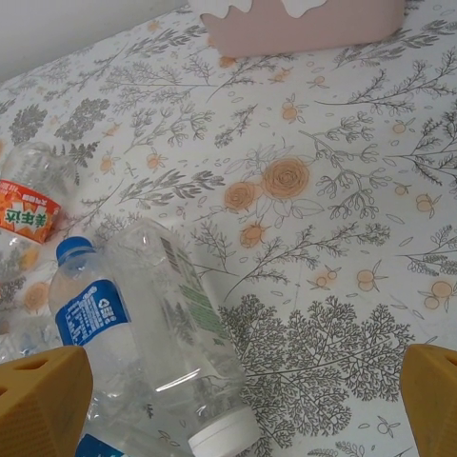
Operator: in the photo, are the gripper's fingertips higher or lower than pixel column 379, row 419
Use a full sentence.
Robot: In the photo, the gripper's fingertips appear higher than pixel column 379, row 419.
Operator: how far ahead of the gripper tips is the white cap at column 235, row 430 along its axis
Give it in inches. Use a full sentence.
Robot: Only counting the approach direction, the white cap at column 235, row 430 is forward of the fingertip plane by 2.6 in.
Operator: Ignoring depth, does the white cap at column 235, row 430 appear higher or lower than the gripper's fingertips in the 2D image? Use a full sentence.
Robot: In the 2D image, the white cap at column 235, row 430 appears lower than the gripper's fingertips.
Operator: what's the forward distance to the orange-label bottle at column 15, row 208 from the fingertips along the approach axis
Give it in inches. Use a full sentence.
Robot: The gripper's remaining advance to be level with the orange-label bottle at column 15, row 208 is 9.2 in.
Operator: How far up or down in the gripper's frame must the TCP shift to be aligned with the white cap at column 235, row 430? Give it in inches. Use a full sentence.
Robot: The up/down offset of the white cap at column 235, row 430 from the tool axis, in the tool frame, is 4.7 in down.
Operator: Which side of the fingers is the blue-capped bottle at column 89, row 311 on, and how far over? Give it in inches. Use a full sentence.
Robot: The lateral move that lines the hand up with the blue-capped bottle at column 89, row 311 is 4.2 in left.
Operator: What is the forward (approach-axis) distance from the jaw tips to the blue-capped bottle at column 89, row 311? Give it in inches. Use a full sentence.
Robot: In the pointing direction, the distance still to close between the jaws and the blue-capped bottle at column 89, row 311 is 5.3 in.
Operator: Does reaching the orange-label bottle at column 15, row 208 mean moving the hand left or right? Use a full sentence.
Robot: The lateral correction needed for the orange-label bottle at column 15, row 208 is to the left.
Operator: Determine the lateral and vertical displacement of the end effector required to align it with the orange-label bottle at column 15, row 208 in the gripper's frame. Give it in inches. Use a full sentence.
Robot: The in-plane displacement from the gripper axis to the orange-label bottle at column 15, row 208 amounts to 8.0 in left and 2.3 in down.
